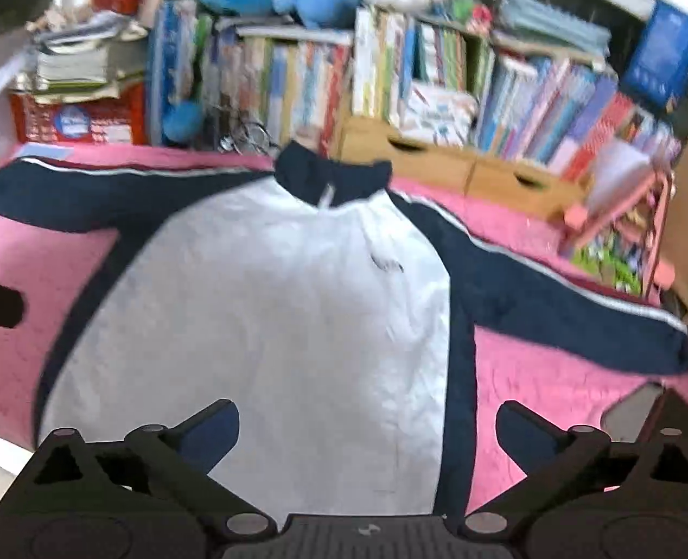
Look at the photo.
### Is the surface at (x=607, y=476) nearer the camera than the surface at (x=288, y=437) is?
yep

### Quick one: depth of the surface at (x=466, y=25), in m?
0.604 m

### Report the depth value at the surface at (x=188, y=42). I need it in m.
0.579 m

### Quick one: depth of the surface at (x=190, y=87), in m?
0.632 m

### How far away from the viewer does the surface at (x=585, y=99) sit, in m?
0.599 m

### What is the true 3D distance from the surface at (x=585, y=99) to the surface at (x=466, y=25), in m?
0.251 m

